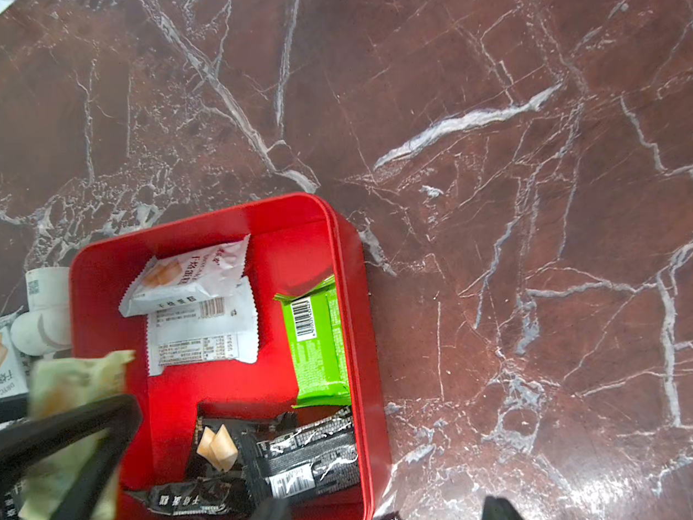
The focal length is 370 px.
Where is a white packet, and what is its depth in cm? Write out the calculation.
Location: (195, 276)
Edge pixels: (125, 292), (244, 264)
Size in the image = √((244 - 125)² + (292 - 264)²) = 122 px
True size ≈ 9.0 cm
Distance = focal length · true size / size in the image = 370 · 9.0 / 122 = 27.3 cm
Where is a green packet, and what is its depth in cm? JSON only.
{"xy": [310, 313], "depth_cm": 25.2}
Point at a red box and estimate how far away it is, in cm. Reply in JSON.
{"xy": [306, 243], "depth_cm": 27.2}
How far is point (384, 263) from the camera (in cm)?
26.1
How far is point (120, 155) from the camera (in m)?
0.317
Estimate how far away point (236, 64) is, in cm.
29.7
